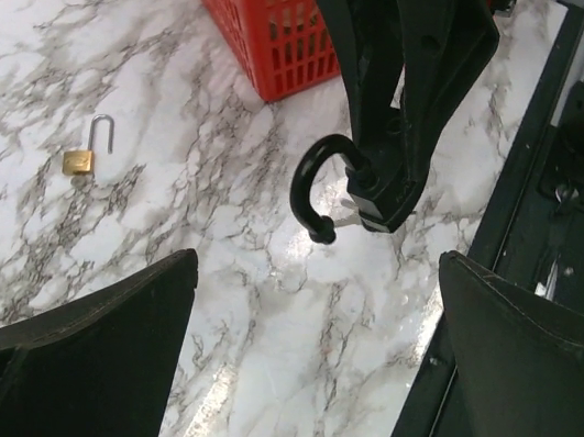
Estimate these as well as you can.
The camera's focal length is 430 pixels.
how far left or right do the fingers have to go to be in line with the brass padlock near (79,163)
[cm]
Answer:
It's 28.1 cm left.
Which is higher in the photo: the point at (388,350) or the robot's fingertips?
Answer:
In the photo, the robot's fingertips appear higher than the point at (388,350).
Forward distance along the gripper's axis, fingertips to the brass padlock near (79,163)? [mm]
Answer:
About 266 mm.
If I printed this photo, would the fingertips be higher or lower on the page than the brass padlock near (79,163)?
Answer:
In the photo, the fingertips appear lower than the brass padlock near (79,163).
